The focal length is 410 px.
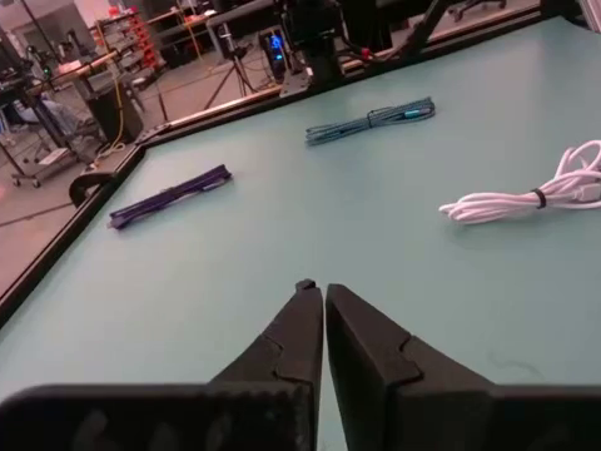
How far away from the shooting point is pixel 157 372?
304mm

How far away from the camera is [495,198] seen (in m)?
0.32

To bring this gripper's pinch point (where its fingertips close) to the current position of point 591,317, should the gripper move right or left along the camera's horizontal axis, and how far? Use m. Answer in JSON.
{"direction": "right", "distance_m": 0.160}

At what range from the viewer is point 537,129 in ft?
1.35

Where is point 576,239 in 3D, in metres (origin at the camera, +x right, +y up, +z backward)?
(0.189, -0.010, -0.281)

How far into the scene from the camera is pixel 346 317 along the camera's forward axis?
8.4 centimetres

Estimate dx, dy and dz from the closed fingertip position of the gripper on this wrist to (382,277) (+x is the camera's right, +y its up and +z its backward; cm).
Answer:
(5.6, -2.0, -20.6)

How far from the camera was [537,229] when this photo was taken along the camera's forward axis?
0.30 metres

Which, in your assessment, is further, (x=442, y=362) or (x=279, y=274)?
(x=279, y=274)

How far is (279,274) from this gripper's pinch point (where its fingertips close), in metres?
0.25

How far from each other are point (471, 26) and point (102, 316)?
2.629 ft

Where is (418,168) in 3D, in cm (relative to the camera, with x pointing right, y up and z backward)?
(12.2, 5.9, -42.4)

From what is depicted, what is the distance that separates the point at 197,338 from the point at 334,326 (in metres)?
0.26

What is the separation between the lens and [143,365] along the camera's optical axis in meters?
0.32

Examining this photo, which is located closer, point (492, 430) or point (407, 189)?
point (492, 430)

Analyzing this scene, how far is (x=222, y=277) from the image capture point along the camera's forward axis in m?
0.38

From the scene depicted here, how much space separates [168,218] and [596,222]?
44.2 cm

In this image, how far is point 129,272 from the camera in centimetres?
43.9

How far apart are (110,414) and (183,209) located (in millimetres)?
508

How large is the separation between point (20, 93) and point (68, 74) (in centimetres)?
47.2

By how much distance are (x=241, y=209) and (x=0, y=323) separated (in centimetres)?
28.2

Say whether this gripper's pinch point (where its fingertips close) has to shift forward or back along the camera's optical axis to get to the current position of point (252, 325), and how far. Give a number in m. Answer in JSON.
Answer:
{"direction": "forward", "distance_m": 0.205}

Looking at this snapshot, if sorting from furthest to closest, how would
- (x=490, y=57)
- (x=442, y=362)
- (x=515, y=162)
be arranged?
1. (x=490, y=57)
2. (x=515, y=162)
3. (x=442, y=362)

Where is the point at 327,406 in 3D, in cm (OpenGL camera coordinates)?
(1.4, -9.8, -21.8)

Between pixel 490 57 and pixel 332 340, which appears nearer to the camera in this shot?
pixel 332 340

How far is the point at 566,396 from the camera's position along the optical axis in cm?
3.6

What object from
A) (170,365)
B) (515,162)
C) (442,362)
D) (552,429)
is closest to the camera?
(552,429)
